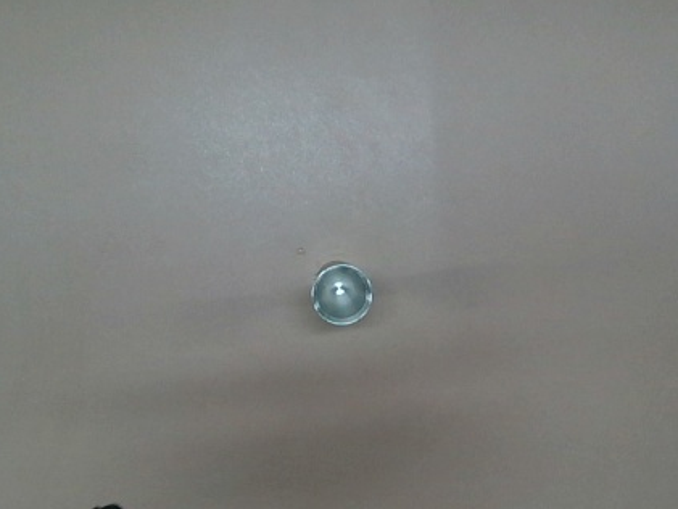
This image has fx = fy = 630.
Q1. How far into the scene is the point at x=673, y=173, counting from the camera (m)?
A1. 0.609 m

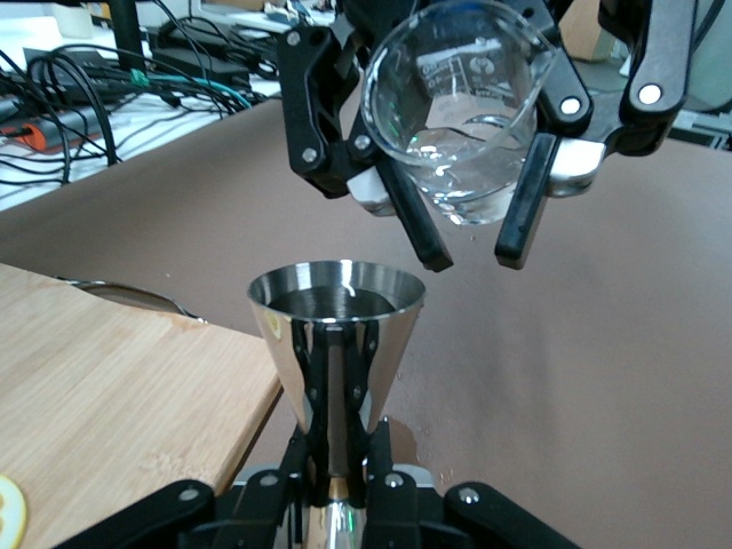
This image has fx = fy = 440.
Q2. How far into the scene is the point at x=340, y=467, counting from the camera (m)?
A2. 0.119 m

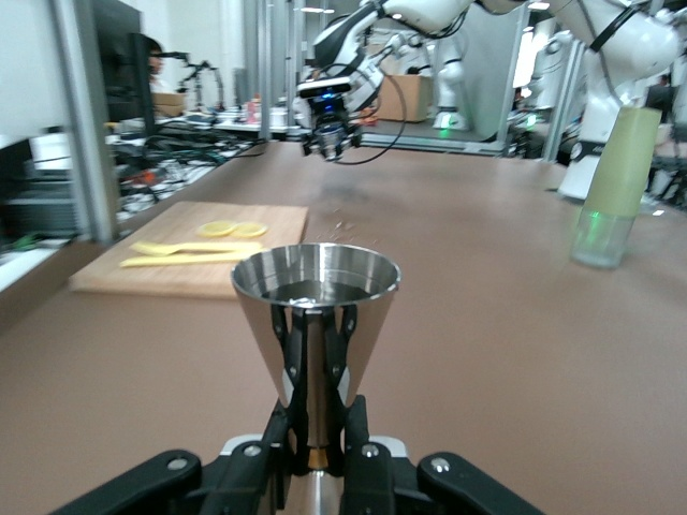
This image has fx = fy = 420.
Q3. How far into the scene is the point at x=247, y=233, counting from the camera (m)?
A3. 0.613 m

